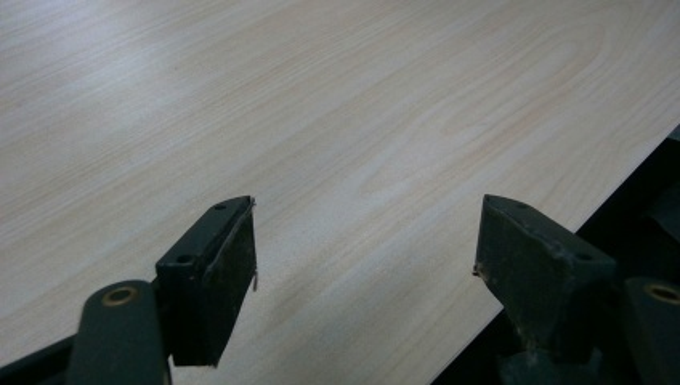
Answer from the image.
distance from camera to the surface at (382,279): 129mm.
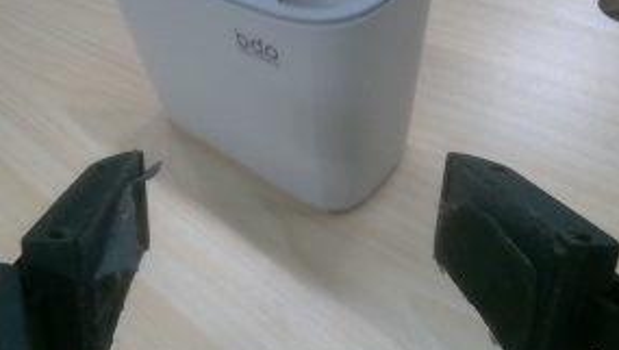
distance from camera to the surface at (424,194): 246mm.
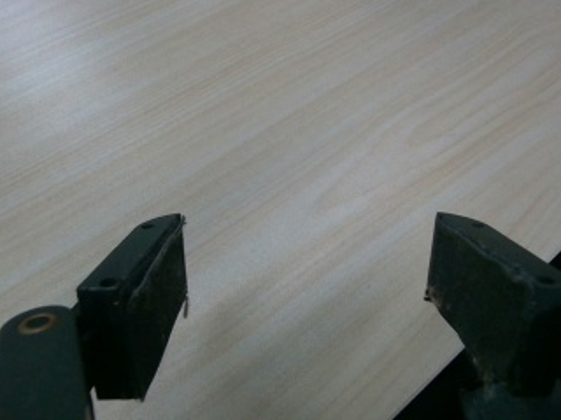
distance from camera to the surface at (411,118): 165mm.
